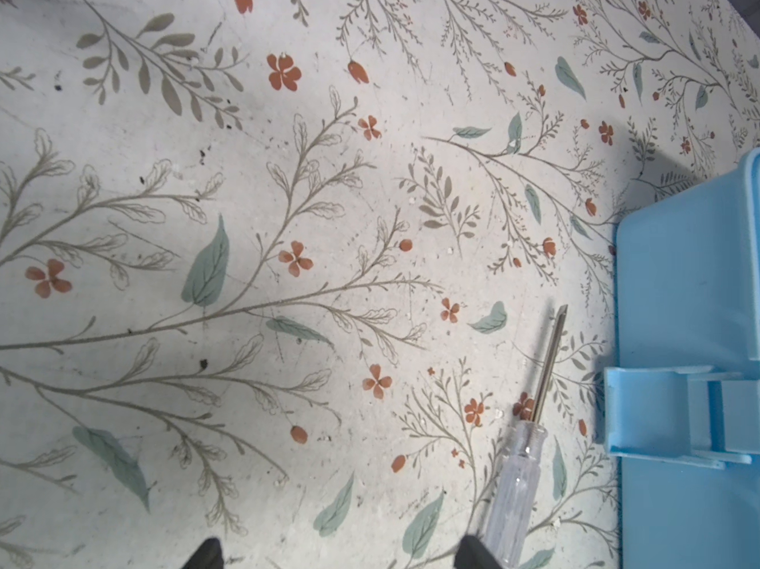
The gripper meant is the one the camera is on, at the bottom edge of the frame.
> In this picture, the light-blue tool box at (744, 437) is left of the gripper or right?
Right, judging by the image.
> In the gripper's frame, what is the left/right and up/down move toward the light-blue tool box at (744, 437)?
Shift 0.190 m right and 0.030 m down.
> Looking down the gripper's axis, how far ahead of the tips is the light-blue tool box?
That'd be 0.077 m.
